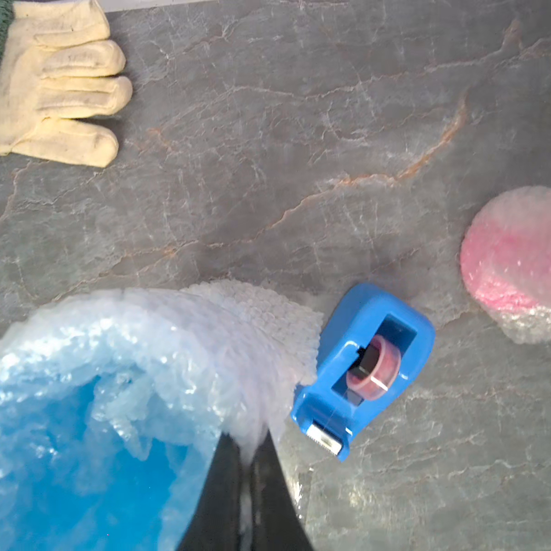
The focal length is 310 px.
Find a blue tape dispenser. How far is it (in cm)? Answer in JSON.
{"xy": [377, 337], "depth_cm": 21.7}
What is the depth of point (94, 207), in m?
0.286
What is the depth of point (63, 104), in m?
0.274
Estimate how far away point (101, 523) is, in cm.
10.5
